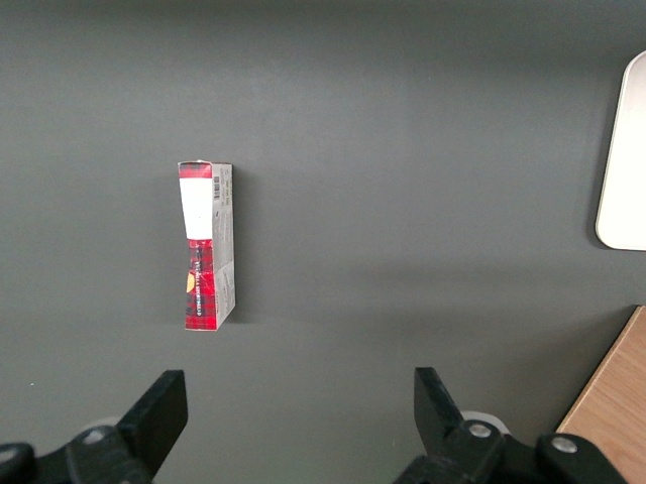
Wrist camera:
* **camera distance point 412,356 minus point 467,435 (centimeters):** 50.0
* **more remote of point 559,459 and point 219,227:** point 219,227
* **point 82,361 / point 89,448 distance (centimeters):** 61.2
* **range to point 89,448 (centimeters):** 9.1
* **point 591,41 distance from lens (centimeters):** 50.3
* **depth to point 82,361 (centimeters):** 59.7
